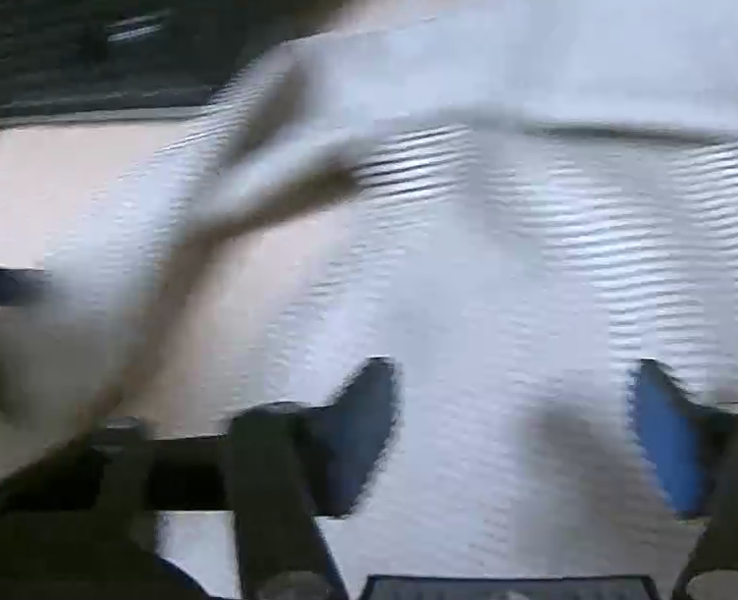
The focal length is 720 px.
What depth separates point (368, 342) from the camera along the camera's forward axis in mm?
232

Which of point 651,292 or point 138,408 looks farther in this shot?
point 138,408

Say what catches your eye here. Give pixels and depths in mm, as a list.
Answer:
- shirt [695,224]: 204 mm

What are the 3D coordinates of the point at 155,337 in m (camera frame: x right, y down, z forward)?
(-0.086, 0.017, 0.287)

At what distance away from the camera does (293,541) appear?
6.9 centimetres

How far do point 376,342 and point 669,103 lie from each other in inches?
4.99

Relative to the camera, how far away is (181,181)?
309mm

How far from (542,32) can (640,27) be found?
41 mm

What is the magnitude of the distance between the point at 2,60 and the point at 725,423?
0.52 meters

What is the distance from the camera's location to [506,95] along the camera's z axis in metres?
0.26

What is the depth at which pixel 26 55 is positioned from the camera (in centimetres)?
44.9

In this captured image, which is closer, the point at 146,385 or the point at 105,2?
the point at 146,385

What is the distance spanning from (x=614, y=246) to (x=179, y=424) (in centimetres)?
16.0

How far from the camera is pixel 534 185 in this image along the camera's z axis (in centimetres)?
23.5

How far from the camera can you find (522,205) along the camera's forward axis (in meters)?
0.23

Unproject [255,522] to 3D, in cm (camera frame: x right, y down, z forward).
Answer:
(-1.2, 2.3, 7.3)

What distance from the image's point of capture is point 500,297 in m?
0.21

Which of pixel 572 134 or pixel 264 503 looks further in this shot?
pixel 572 134
